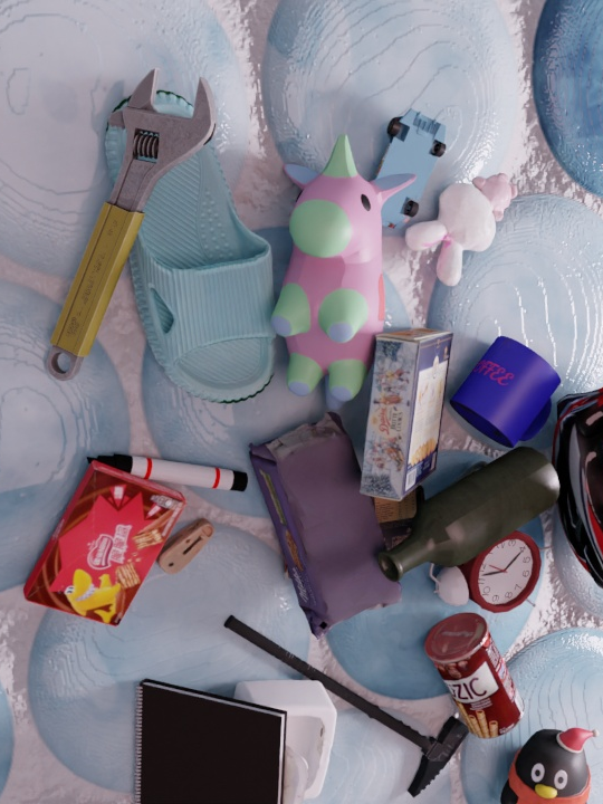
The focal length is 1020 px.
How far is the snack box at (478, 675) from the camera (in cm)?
109.9
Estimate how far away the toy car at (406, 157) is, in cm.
96.1
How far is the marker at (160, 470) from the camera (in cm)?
91.6
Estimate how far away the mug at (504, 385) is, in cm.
104.8
